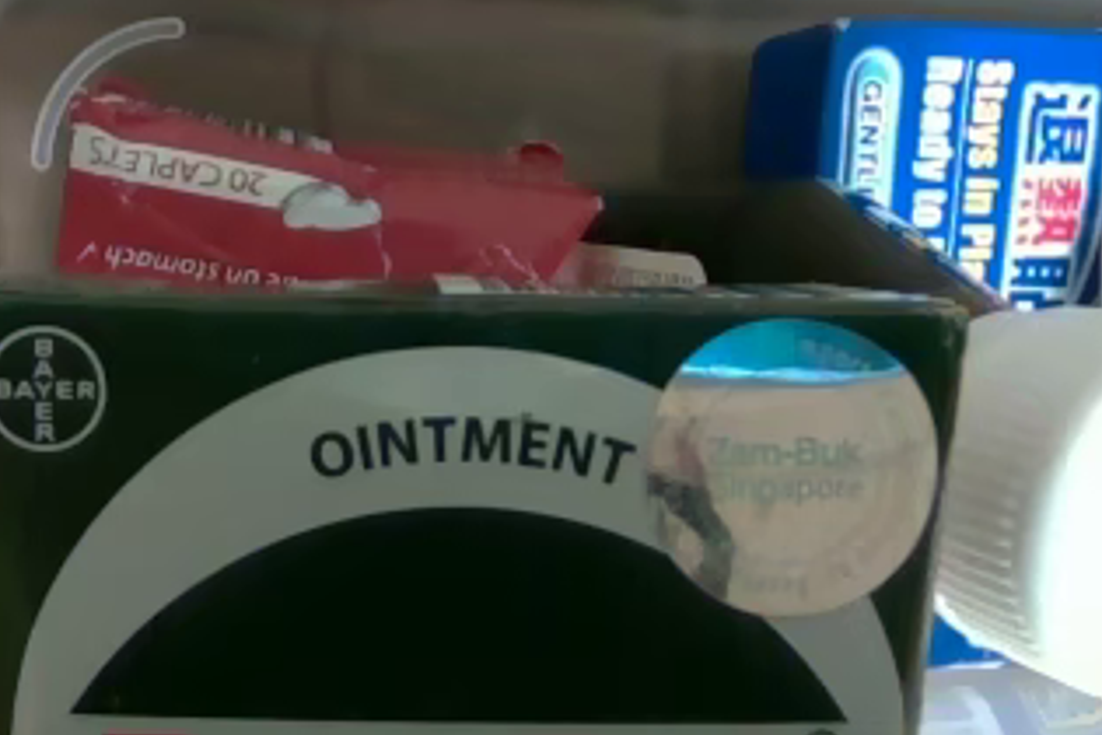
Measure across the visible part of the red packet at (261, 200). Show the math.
Physical size ≈ 6.5 cm
Edges: (69, 179), (580, 236)
Apparent size = √((580 - 69)² + (236 - 179)²) = 514 px
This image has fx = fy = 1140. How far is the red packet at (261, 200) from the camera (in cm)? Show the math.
Depth = focal length × physical size / apparent size = 1140 × 6.5 / 514 = 14.4 cm
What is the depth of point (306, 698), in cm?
7.0
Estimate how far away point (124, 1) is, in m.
0.170
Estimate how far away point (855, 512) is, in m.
0.068
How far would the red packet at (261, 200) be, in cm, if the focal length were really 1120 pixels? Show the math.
Depth = focal length × physical size / apparent size = 1120 × 6.5 / 514 = 14.2 cm
